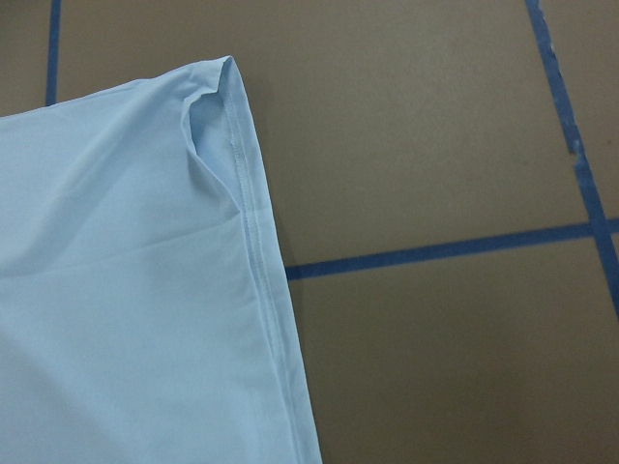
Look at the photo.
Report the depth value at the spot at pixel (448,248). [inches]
11.7

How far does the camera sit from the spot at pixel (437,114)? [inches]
12.7

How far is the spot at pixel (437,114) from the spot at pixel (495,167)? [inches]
2.2

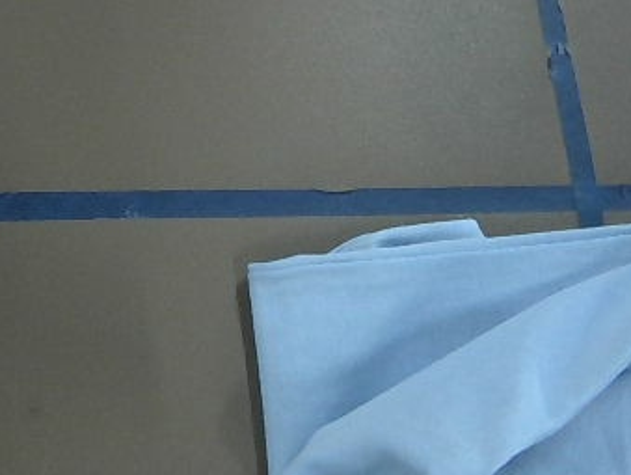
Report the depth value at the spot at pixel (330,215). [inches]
11.9

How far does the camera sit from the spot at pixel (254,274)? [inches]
11.4

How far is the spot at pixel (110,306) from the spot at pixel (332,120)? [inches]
4.0

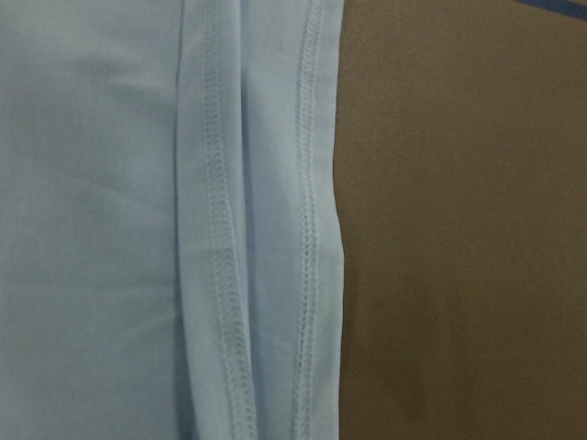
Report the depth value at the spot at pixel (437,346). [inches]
6.9

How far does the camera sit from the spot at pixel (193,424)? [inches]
5.9

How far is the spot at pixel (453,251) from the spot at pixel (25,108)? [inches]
7.3

